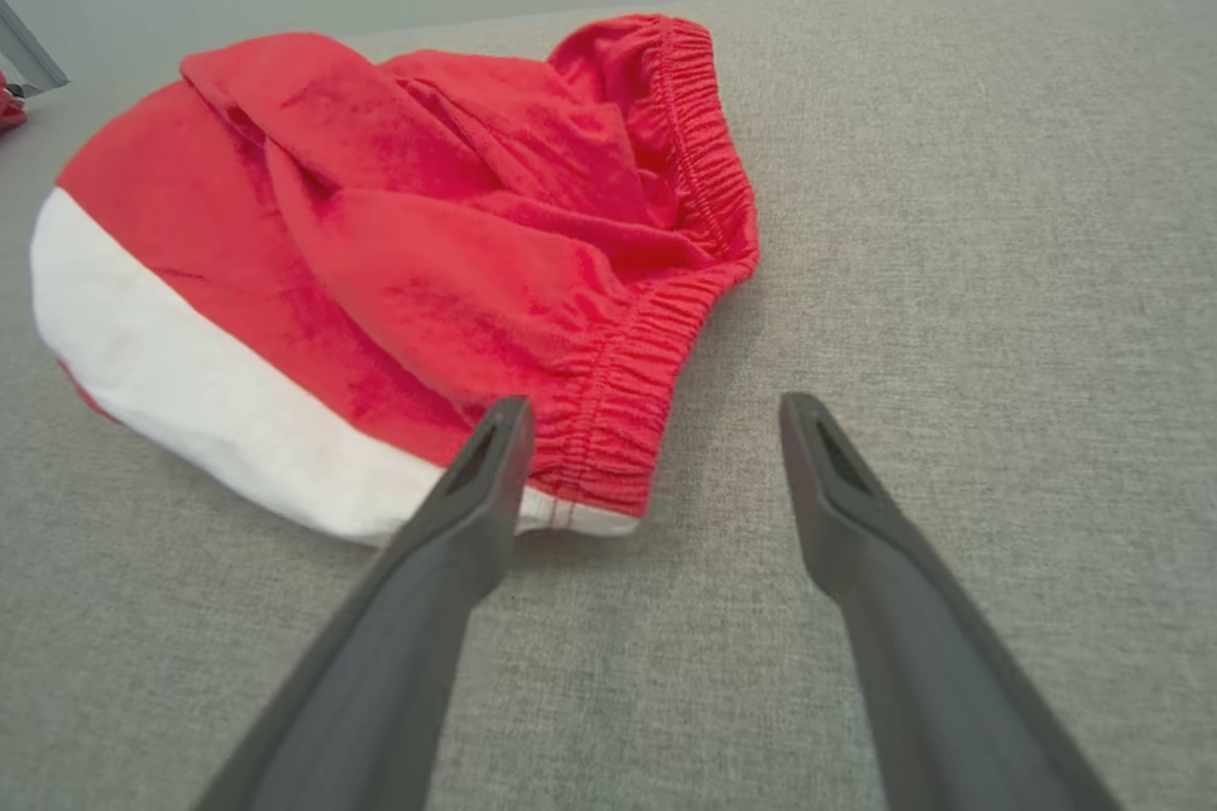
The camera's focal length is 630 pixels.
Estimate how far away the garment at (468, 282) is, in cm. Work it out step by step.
True size ≈ 19.0 cm
Endpoints: (35, 305), (753, 268)
Size in the image = √((753 - 35)² + (305 - 268)²) = 719 px
Distance from the camera = focal length × true size / size in the image = 630 × 19.0 / 719 = 16.6 cm
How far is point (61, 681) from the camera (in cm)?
16.1
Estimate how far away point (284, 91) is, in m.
0.180
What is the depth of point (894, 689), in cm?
6.5
